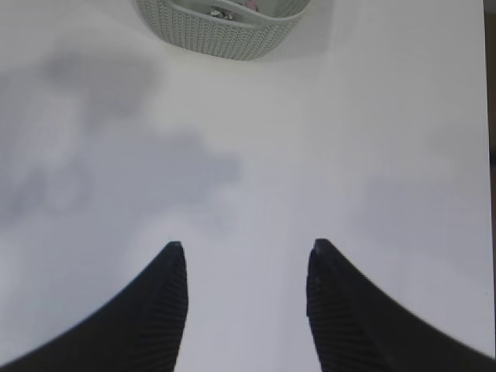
Operator: How big is the sideways gap from the hand to the basket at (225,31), and which way?
Robot: Left by 0.4 in
Operator: What is the depth gap between the gripper fingertips and the basket, along the approach direction only?
Robot: Approx. 9.0 in
Operator: Figure out if the end effector must move up or down in its own image frame to point at the basket.
Robot: Up
